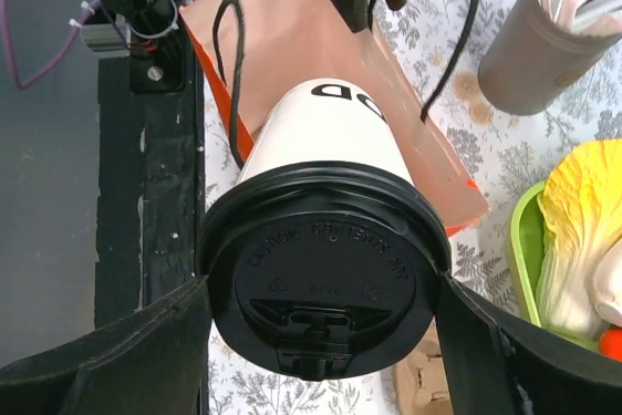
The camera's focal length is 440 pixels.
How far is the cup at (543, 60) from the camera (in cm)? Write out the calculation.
Real size ≈ 9.8 cm
Edge pixels: (499, 31), (575, 81)
Size in pixels = sqrt((575 - 499)^2 + (81 - 31)^2) = 91 px
Depth = focal length * real size / size in pixels = 440 * 9.8 / 91 = 47.4 cm
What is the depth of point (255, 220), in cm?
12.6
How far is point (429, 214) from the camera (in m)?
0.133
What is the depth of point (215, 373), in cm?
48.8
